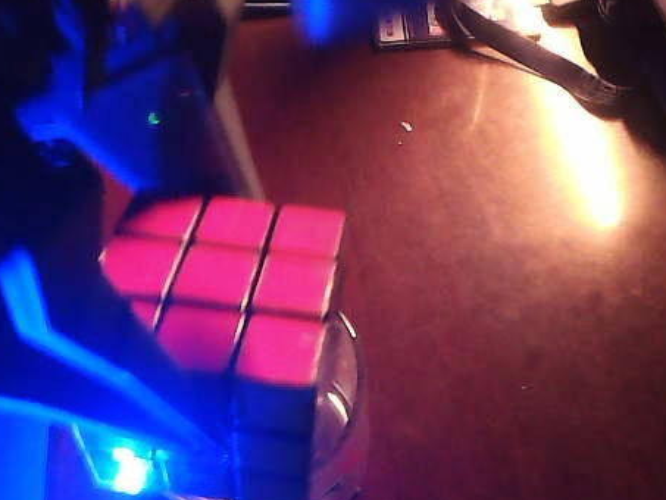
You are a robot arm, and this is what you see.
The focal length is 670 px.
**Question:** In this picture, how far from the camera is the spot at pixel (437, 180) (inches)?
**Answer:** 14.4 inches

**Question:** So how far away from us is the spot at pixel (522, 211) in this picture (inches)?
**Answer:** 13.9 inches

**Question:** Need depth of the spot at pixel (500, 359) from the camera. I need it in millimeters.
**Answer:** 313 millimeters

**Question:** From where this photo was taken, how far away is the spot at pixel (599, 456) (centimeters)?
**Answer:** 28.7 centimeters

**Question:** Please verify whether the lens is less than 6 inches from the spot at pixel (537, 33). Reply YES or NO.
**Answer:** NO

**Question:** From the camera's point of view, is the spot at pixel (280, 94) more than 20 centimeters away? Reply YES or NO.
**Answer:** YES

